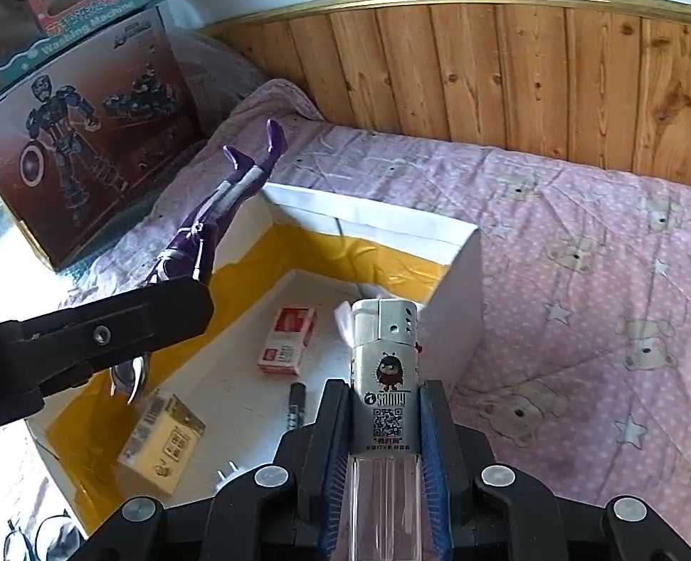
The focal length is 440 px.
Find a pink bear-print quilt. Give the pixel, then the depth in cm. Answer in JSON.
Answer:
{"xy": [666, 330], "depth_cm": 30.3}

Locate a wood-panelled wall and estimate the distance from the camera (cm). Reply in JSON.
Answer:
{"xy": [596, 74], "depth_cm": 41.2}

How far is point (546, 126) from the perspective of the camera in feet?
1.664

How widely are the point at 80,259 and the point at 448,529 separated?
2.589 ft

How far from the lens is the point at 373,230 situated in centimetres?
35.0

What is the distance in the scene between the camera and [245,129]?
742mm

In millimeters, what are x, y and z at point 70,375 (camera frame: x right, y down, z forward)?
(-69, 23, 92)

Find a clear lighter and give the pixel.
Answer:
(386, 417)

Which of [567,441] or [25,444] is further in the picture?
[25,444]

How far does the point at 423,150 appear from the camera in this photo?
614 millimetres

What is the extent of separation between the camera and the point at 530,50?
0.448 metres

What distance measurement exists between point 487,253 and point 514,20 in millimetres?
294

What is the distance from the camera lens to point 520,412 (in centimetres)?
30.2

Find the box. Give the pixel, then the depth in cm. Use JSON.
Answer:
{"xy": [382, 224], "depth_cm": 33.5}

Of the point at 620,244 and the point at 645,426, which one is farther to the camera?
the point at 620,244

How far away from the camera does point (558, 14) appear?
0.392m

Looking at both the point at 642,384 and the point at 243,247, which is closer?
the point at 642,384

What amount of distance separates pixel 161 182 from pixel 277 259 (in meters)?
0.480

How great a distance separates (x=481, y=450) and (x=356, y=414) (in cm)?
3.8

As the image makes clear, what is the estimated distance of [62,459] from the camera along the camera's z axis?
270 millimetres

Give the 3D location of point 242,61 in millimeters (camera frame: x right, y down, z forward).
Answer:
(-206, -420, 756)
